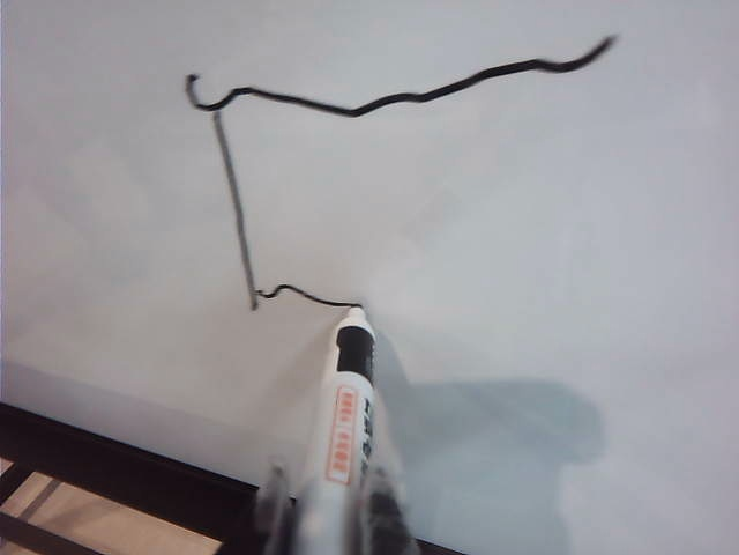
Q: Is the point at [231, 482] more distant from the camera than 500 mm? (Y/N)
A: N
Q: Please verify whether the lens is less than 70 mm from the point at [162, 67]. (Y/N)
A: N
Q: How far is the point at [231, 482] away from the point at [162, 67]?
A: 266 mm
